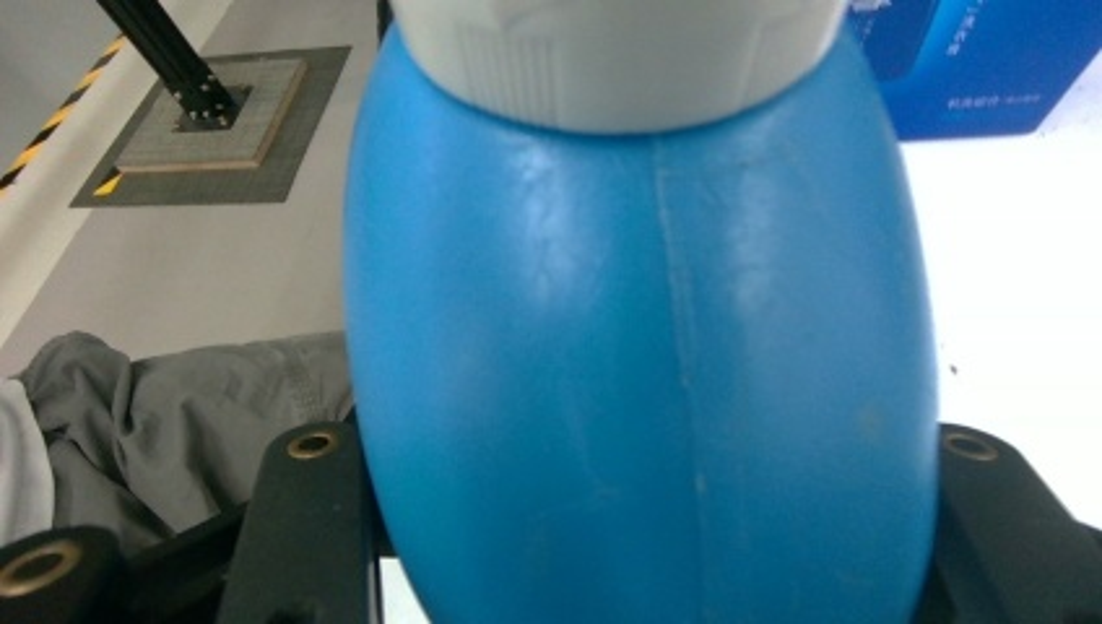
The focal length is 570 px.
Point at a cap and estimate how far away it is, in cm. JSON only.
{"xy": [625, 61], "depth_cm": 4.8}
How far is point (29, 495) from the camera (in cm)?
36.0
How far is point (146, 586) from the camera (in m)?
0.067
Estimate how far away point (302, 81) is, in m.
1.602
